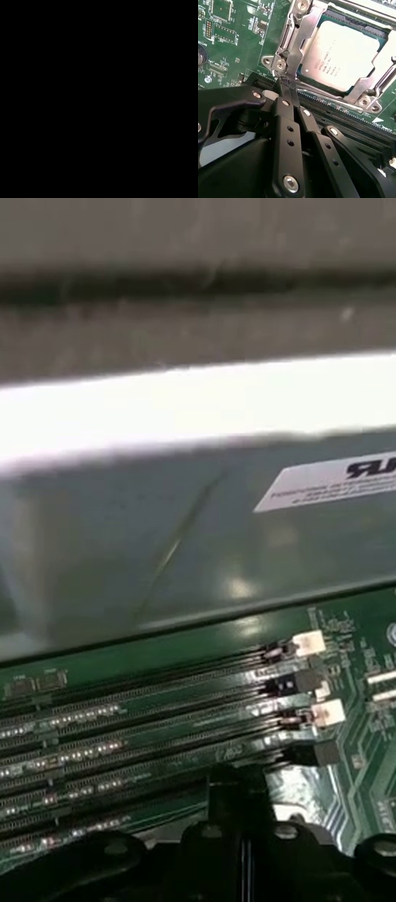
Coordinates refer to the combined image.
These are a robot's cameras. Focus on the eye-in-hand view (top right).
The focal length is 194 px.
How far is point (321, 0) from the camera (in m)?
0.116
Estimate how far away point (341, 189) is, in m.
0.071
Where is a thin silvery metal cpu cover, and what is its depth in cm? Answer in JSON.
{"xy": [305, 25], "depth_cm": 12.5}
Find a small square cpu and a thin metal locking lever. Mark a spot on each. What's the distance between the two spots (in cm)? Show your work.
Small square cpu: pixel (343, 58), depth ≈ 12.8 cm
Thin metal locking lever: pixel (274, 72), depth ≈ 16.5 cm
Offset across the image ≈ 4.6 cm
Depth offset = 16.5 − 12.8 = 3.7 cm
Total distance = √(offset across the image² + depth offset²) = √(4.6² + 3.7²) = 5.9 cm
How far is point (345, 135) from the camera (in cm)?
17.4
